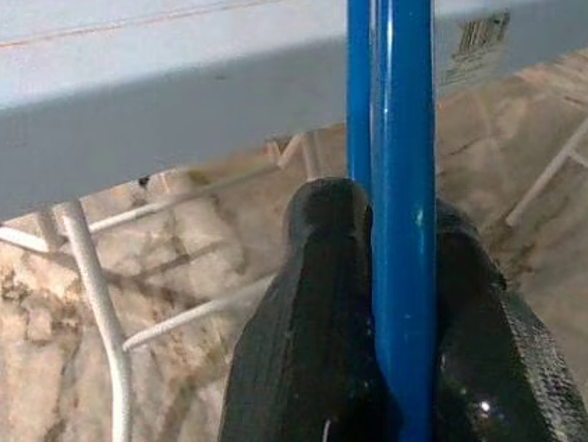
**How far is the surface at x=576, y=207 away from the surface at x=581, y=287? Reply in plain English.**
A straight line from the surface at x=576, y=207 to the surface at x=581, y=287 would be 218 millimetres long.

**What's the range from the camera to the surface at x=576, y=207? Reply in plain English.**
The surface at x=576, y=207 lies at roughly 1172 millimetres from the camera.

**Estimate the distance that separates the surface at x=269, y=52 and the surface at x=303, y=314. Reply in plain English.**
The actual distance between the surface at x=269, y=52 and the surface at x=303, y=314 is close to 154 millimetres.

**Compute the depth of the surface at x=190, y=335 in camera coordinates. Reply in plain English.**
The surface at x=190, y=335 lies at roughly 946 millimetres from the camera.

